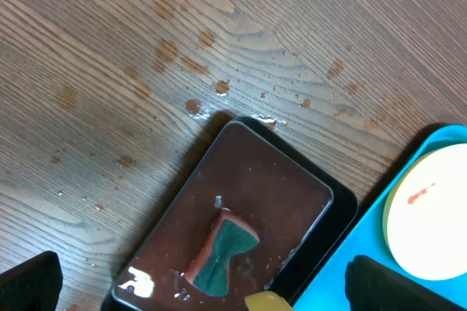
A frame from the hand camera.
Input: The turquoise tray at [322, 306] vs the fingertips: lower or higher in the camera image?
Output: Lower
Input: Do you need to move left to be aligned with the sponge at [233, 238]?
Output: No
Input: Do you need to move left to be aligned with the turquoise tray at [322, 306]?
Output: No
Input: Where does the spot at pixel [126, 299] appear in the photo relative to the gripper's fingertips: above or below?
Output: Below
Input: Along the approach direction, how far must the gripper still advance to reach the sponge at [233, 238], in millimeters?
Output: Roughly 188 millimeters
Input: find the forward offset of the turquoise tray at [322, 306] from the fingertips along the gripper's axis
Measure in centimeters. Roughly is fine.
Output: Roughly 20 centimeters
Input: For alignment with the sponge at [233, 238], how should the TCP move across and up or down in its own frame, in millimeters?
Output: Right: 32 millimeters / down: 148 millimeters
